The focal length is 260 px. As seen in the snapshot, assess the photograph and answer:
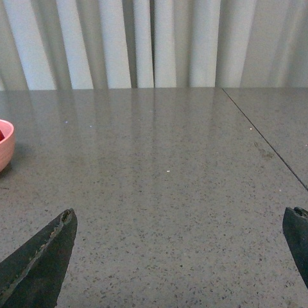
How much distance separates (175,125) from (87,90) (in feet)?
1.063

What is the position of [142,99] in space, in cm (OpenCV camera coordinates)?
(-2.7, -13.1, 62.0)

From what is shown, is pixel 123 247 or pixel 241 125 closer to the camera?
pixel 123 247

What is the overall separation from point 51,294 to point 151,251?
0.164 metres

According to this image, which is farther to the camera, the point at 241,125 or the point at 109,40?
the point at 109,40

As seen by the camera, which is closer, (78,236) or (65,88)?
(78,236)

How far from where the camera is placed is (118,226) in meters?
0.260

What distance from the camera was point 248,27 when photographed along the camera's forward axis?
0.635 metres

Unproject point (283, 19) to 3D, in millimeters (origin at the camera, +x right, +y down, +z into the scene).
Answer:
(328, -341, 648)

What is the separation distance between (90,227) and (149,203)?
7.0 cm

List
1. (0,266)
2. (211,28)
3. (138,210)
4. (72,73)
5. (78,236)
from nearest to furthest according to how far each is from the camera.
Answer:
1. (0,266)
2. (78,236)
3. (138,210)
4. (211,28)
5. (72,73)

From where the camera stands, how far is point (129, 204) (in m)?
0.290

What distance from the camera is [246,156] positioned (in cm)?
38.1

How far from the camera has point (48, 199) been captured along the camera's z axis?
0.298 m

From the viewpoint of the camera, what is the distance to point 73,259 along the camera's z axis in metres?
0.225

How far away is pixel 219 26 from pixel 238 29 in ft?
0.155

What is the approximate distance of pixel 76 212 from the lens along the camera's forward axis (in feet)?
0.915

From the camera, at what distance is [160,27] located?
614 mm

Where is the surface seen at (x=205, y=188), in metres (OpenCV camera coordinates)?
(0.063, 0.042, 0.314)

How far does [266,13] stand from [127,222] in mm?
638

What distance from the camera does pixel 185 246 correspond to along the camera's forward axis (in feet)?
0.780

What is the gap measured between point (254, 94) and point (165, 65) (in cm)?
24.0

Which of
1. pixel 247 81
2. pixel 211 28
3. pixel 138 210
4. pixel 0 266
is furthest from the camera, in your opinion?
pixel 247 81
